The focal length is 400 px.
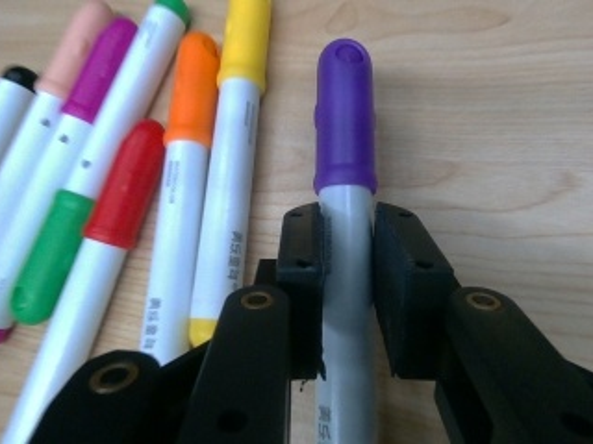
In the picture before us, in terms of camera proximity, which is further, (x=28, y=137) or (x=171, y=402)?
(x=28, y=137)

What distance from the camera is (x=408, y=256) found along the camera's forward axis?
0.076 metres

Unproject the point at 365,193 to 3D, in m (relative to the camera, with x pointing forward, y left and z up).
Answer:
(0.097, -0.017, 0.007)

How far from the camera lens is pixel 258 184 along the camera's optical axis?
0.467 ft

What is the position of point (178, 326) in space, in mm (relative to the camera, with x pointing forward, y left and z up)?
(122, 35, -32)

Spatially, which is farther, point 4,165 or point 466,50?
point 4,165

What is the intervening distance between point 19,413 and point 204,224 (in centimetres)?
8.2

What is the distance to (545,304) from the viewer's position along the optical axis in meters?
0.110

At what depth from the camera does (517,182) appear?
0.395ft

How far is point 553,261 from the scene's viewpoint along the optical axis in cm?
11.2

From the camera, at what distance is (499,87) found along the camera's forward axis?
0.130m

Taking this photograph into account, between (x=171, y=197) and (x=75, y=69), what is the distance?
76 mm

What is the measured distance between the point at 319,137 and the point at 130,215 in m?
0.074

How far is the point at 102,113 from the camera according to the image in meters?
0.150

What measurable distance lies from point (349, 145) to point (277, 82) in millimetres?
68

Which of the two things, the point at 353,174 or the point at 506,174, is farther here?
the point at 506,174

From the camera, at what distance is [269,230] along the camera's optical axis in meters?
0.137

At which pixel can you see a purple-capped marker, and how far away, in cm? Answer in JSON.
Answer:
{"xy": [345, 119], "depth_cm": 9.9}
